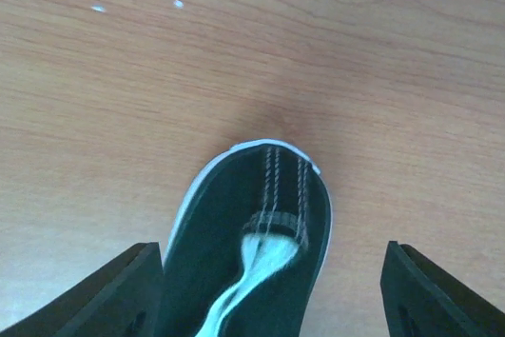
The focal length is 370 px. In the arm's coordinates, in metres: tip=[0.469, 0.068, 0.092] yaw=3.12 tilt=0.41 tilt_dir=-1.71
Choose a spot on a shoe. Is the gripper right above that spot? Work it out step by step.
Shoe: at (249, 242)
Going straight down, the gripper lands at: (268, 229)
Offset right in the image ≈ -0.006 m
Offset up in the image ≈ -0.005 m
Image right, in the arm's axes = (cos(yaw), sin(yaw)) = (cos(3.12), sin(3.12)) = (-1.000, 0.022)
Image up, in the arm's axes = (-sin(yaw), cos(yaw)) = (-0.022, -1.000)
Move = offset right · image right + offset up · image up = -0.006 · (-1.000, 0.022) + (-0.005) · (-0.022, -1.000) = (0.006, 0.005) m
New position = tip + move = (0.469, 0.068) + (0.006, 0.005) = (0.475, 0.073) m
Distance to move = √(0.006² + 0.005²) = 0.008 m
Lined up (within 0.02 m)? 0.008 < 0.02, so yes
